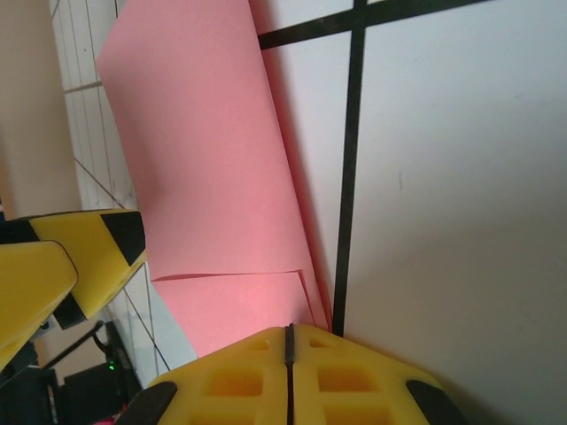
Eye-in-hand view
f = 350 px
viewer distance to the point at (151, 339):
29.0 centimeters
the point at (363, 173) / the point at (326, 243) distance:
2.1 centimeters
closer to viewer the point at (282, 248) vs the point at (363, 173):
the point at (363, 173)
